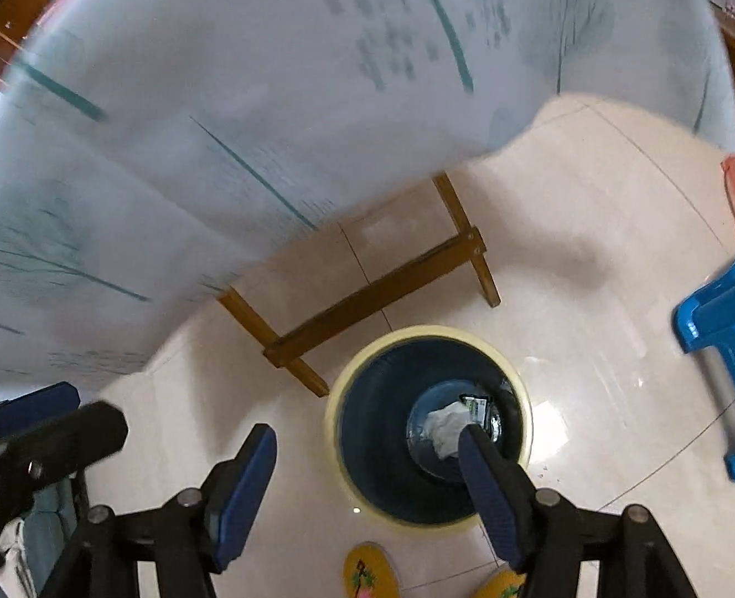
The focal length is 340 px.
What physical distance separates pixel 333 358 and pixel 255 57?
64.1 centimetres

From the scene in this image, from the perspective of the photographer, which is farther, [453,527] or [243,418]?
[243,418]

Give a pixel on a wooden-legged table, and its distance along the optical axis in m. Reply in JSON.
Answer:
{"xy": [377, 296], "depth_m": 0.533}

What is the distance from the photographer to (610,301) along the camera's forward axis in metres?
0.52

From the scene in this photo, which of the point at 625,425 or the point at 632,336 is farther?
the point at 632,336

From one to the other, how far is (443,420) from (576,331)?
296 millimetres

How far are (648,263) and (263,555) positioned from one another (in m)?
1.06

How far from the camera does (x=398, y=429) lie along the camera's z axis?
0.55 meters

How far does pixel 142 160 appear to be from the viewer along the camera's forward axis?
116 mm

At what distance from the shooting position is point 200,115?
11.3 cm

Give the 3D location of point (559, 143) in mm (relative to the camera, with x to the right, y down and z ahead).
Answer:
(468, -398, 680)

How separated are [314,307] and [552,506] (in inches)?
28.72

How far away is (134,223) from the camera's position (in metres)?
0.14

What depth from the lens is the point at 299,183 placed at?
16.6 centimetres

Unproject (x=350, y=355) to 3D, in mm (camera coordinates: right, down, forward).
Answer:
(-36, 116, 692)

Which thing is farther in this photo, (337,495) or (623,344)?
(337,495)

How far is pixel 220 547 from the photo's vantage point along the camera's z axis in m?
0.06

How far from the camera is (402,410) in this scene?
55.1 centimetres

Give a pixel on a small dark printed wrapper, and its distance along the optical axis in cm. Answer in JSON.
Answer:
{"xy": [476, 403], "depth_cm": 53.0}
